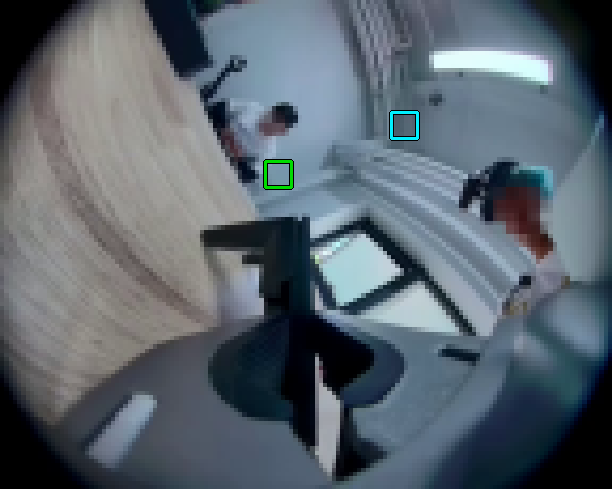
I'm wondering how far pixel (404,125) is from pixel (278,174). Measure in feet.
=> 7.0 feet
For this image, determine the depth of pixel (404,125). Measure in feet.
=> 5.2 feet
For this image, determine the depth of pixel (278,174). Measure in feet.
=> 7.0 feet
